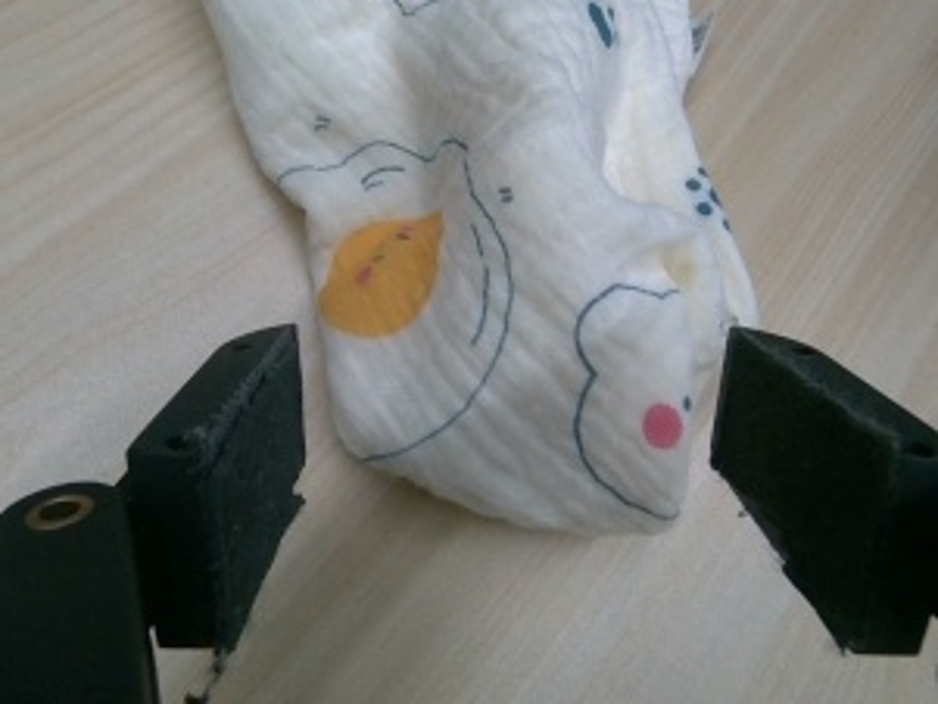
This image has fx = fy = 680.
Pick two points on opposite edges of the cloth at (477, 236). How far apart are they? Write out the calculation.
True size ≈ 10.1 cm
Edge pixels: (308, 266), (716, 194)
Size in pixels = √((716 - 308)² + (266 - 194)²) = 414 px
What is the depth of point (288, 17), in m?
0.158
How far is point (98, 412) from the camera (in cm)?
14.3
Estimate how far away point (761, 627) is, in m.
0.157
